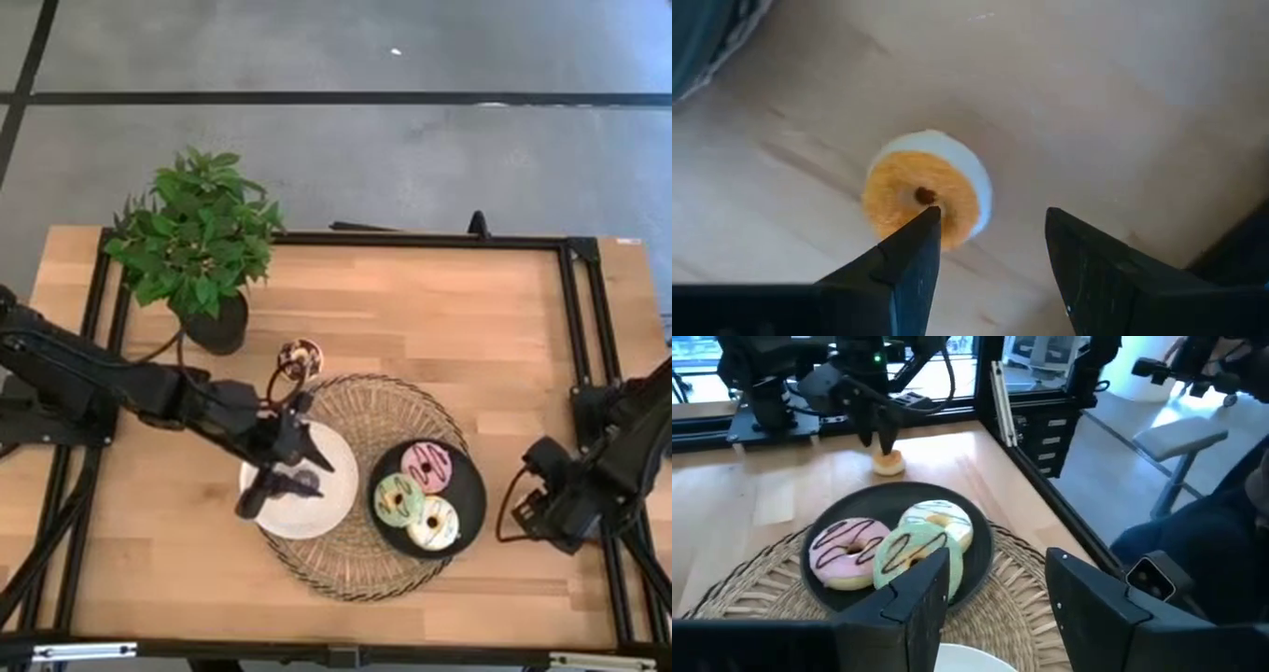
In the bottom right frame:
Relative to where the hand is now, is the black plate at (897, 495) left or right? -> left
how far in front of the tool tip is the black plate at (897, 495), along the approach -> 27 cm
